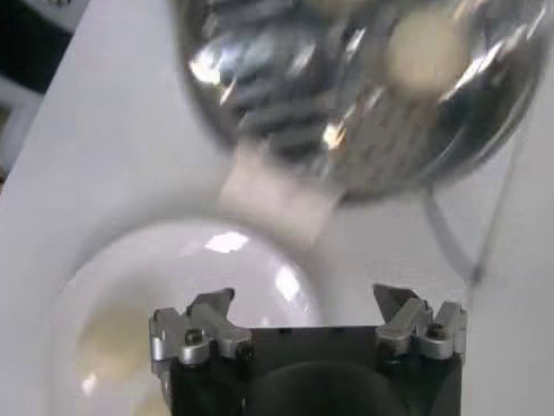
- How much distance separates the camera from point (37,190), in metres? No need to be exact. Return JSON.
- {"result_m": 0.44}
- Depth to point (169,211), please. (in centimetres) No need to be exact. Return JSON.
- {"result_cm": 45}
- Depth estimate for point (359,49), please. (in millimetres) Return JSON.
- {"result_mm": 339}
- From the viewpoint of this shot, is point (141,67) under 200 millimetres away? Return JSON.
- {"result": false}
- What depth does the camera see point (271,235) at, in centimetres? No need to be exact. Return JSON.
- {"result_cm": 47}
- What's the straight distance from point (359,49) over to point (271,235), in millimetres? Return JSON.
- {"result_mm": 237}
